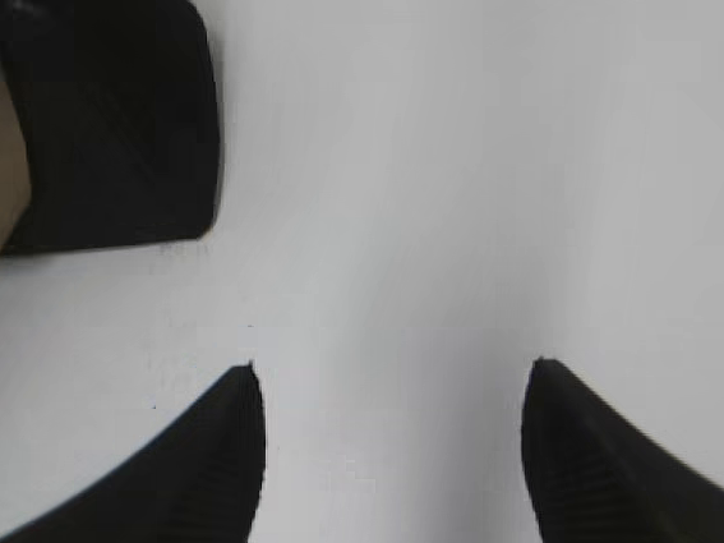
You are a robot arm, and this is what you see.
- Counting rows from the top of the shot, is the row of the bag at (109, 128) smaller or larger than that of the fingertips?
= smaller
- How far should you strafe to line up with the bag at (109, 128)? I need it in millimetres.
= left by 138
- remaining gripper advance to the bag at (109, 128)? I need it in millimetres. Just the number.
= 219
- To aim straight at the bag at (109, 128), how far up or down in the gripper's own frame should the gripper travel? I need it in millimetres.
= up by 14
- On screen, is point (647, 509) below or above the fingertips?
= below
